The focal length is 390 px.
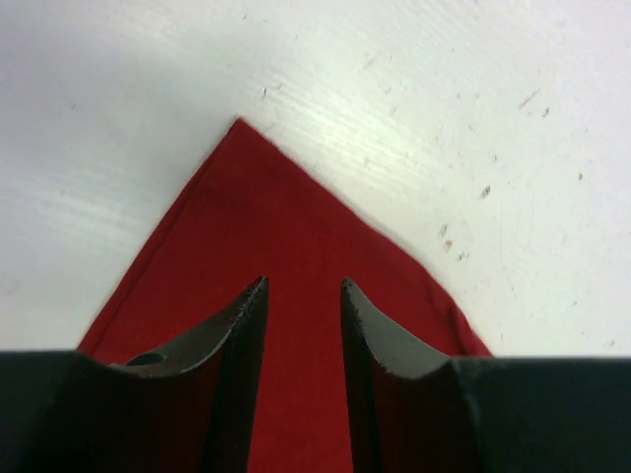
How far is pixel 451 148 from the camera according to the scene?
20.6 centimetres

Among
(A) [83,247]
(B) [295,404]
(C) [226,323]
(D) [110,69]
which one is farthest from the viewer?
(B) [295,404]

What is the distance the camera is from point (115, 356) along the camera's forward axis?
191 mm

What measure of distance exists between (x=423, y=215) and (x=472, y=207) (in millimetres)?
33

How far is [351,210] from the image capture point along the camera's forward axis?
202 mm

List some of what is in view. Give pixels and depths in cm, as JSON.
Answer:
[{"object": "white counter", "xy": [444, 99], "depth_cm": 19.4}, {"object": "shirt", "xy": [296, 217], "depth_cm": 19.4}]

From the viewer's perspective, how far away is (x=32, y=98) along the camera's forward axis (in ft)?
0.479

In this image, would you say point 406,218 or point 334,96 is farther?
point 406,218

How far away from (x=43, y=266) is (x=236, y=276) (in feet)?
0.276

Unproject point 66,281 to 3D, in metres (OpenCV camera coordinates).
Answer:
(-0.116, 0.019, 0.173)

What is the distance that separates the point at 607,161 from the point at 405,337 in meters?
0.232

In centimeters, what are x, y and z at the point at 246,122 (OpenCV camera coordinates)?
(-3.4, -5.2, 17.2)

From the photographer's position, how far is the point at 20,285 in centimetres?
16.8

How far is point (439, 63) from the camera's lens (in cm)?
18.7

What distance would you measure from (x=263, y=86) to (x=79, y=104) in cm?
7.4

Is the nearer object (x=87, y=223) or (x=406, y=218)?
(x=87, y=223)

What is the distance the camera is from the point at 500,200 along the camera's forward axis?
0.229m

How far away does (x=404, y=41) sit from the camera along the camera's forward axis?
17.8cm
